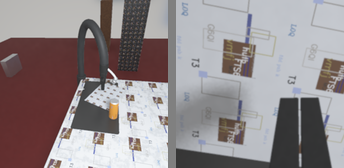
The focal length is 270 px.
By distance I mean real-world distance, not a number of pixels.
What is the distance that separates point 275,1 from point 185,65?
0.212 feet

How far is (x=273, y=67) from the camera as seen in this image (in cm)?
15.3

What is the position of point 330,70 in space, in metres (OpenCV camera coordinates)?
(0.040, -0.007, 0.149)

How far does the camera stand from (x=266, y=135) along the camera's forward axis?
0.598 feet

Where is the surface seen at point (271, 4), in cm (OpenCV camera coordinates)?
(0.6, -4.0, 13.4)

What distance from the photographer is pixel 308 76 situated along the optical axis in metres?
0.153

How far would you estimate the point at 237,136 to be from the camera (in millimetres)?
186

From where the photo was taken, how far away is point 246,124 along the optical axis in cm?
17.9

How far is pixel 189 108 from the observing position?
0.178 metres

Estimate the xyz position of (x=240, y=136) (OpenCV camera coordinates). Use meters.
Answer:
(-0.013, 0.035, 0.186)

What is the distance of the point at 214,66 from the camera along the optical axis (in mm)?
158

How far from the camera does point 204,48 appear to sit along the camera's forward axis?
0.152 meters

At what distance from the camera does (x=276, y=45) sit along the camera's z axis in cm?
14.5
